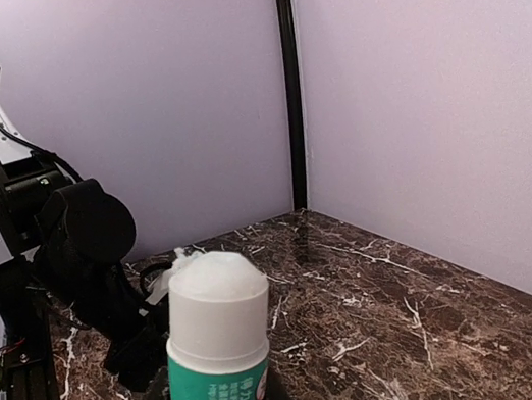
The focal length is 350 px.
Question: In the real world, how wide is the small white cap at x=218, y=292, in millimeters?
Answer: around 20 mm

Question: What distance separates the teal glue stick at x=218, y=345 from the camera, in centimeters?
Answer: around 6.6 cm

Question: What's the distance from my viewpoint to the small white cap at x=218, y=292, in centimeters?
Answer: around 6.6 cm

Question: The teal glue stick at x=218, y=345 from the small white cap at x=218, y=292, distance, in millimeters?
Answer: around 11 mm

